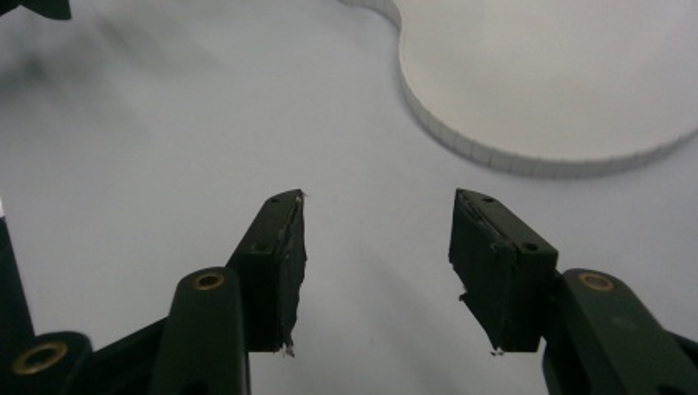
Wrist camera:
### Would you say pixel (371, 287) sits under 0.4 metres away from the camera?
yes

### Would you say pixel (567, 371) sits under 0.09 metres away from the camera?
yes

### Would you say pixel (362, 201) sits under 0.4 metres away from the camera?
yes

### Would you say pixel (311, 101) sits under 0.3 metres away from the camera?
yes

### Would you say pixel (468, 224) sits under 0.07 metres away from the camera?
no

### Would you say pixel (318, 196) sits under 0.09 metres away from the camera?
no

